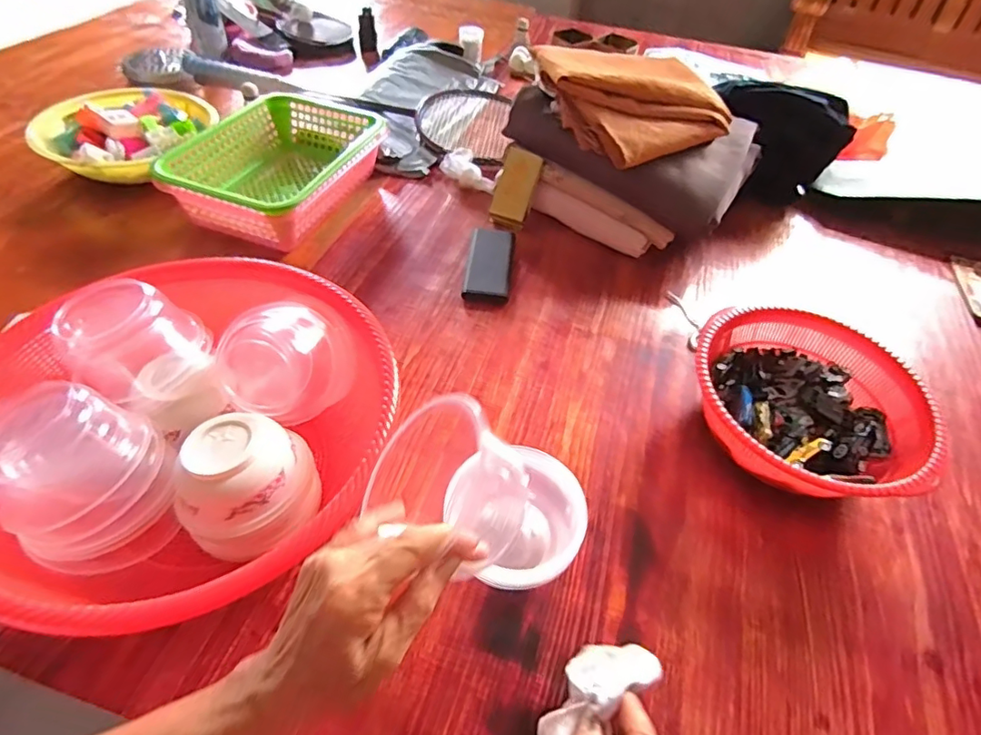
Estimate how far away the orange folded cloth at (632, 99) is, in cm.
77.1
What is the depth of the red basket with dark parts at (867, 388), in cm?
57.6
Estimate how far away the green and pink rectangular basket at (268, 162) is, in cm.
80.0
